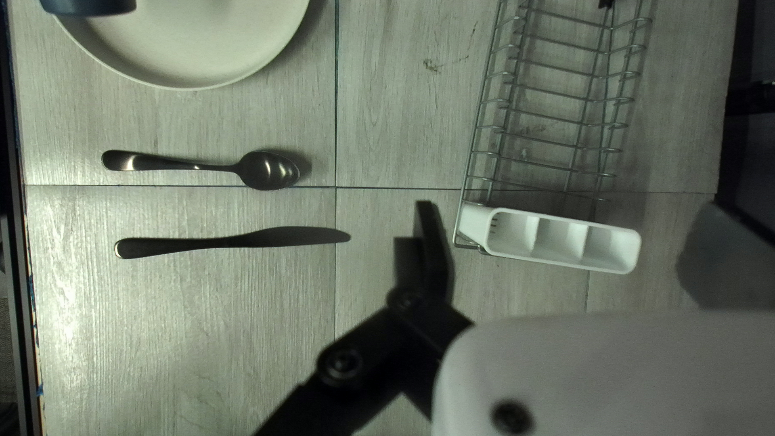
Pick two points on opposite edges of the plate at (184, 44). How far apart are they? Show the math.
Physical size ≈ 18.7 cm
Edge pixels: (78, 45), (285, 45)
Size in the image = 285 − 78 = 207 px
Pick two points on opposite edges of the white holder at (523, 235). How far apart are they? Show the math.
Physical size ≈ 4.6 cm
Edge pixels: (545, 263), (552, 215)
Size in the image = √((552 − 545)² + (263 − 215)²) = 49 px
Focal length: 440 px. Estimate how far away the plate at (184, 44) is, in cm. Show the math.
Depth = focal length × physical size / size in the image = 440 × 18.7 / 207 = 39.7 cm
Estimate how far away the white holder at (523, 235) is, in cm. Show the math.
Depth = focal length × physical size / size in the image = 440 × 4.6 / 49 = 41.3 cm
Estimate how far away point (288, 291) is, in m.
0.479
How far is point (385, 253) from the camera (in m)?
0.488
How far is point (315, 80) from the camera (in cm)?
45.1
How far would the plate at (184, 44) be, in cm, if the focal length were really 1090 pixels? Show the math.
Depth = focal length × physical size / size in the image = 1090 × 18.7 / 207 = 98.5 cm
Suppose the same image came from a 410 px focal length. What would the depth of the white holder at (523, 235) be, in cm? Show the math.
Depth = focal length × physical size / size in the image = 410 × 4.6 / 49 = 38.5 cm
